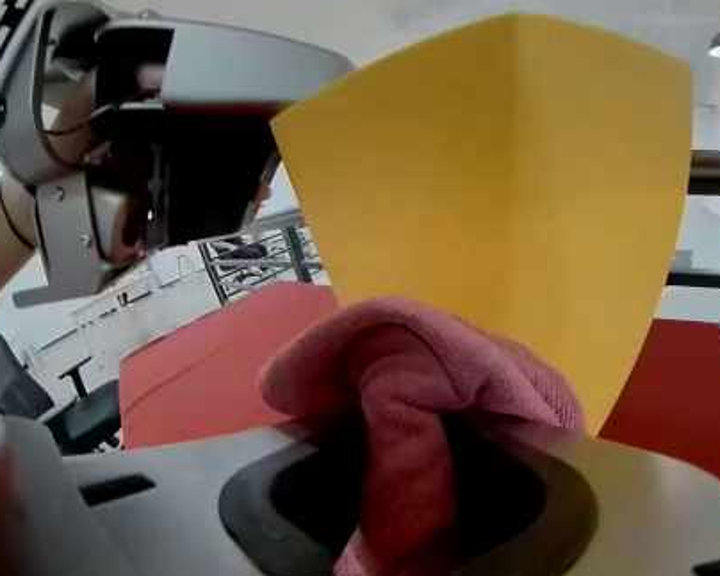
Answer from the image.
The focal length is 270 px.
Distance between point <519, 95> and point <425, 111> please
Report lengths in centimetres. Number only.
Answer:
2.9
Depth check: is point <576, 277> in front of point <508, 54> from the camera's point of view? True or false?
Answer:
false
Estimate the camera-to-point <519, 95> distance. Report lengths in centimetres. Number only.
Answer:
5.8
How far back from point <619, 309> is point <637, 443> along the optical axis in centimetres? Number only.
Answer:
7.4
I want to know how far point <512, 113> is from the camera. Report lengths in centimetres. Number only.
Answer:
6.1
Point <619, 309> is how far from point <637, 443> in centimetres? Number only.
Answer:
21.4
